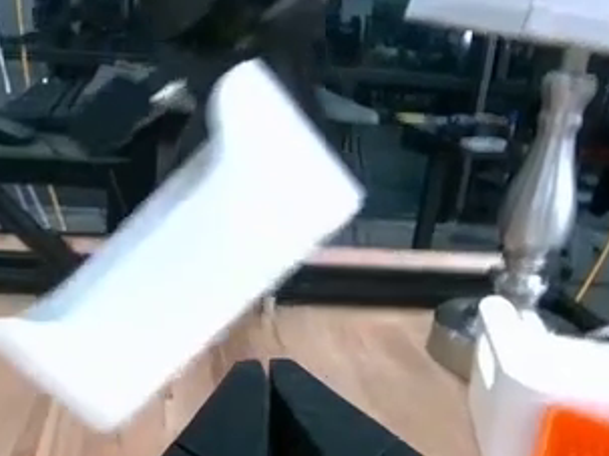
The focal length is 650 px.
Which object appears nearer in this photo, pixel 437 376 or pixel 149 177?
pixel 437 376

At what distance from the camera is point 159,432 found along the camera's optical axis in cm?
42.5

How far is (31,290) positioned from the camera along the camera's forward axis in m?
0.604

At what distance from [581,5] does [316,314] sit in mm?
349

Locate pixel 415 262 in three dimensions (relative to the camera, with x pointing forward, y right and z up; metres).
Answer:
(0.806, 0.129, -0.042)

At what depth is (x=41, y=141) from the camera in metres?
0.979

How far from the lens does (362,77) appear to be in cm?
351.3

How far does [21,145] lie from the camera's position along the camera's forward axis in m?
0.951

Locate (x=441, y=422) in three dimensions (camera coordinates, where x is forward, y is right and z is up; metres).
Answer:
(0.491, 0.099, -0.145)

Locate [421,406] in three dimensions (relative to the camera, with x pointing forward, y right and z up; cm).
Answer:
(50.9, 8.8, -13.8)

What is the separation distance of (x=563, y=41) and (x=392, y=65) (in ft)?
10.451

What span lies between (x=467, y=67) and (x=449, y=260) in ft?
9.746

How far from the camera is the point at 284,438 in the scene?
0.084 meters

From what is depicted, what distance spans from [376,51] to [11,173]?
2.802m

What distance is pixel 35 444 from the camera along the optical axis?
39.2 cm

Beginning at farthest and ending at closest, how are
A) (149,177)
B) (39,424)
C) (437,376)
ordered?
(149,177), (437,376), (39,424)

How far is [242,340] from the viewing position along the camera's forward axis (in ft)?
1.888

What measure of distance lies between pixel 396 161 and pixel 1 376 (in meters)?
3.090

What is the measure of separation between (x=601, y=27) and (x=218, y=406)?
1.348 feet

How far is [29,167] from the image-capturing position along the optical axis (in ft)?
3.074

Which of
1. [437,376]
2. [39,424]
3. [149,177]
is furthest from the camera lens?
[149,177]
